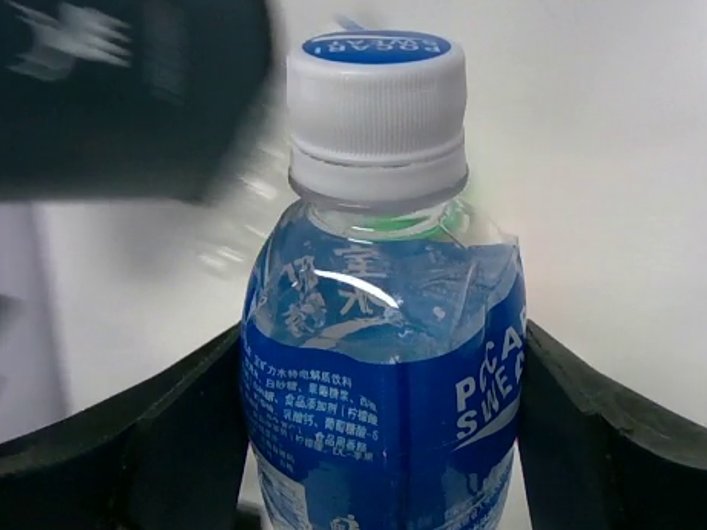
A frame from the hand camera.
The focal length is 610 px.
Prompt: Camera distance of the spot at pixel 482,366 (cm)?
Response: 10.7 cm

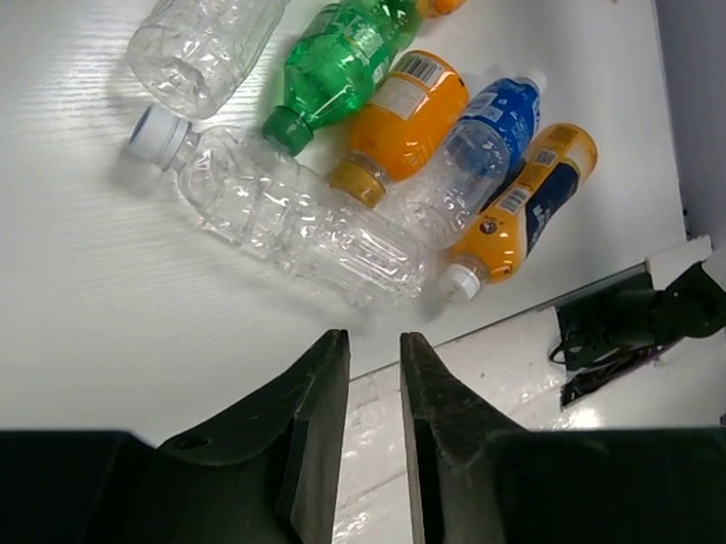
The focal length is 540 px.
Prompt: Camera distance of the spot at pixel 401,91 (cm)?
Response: 38.3 cm

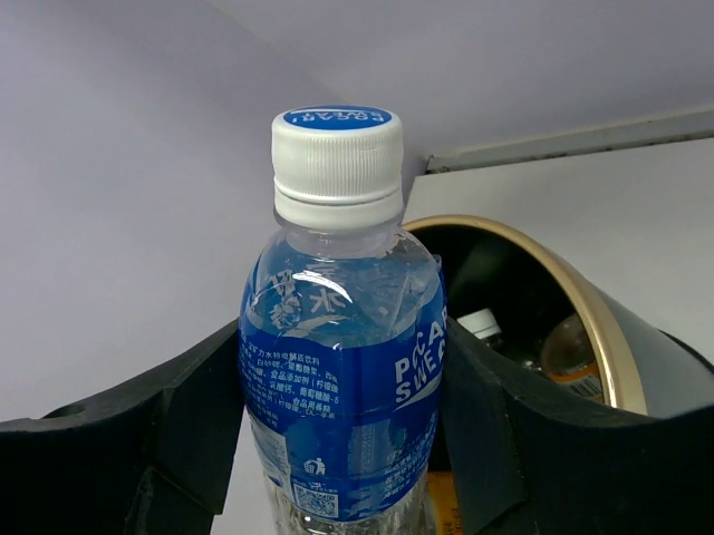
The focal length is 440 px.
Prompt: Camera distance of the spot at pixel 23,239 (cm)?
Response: 42.8 cm

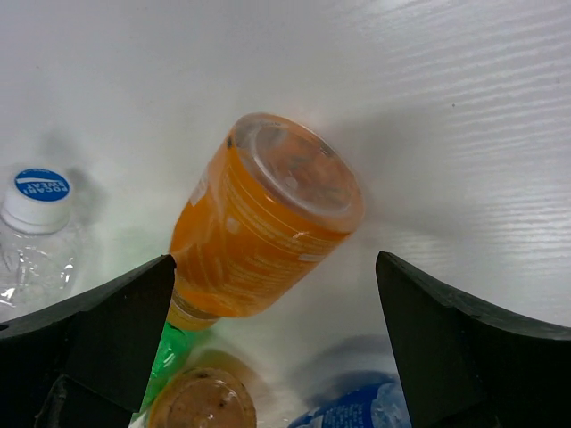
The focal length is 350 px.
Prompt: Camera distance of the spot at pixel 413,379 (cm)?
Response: 10.8 cm

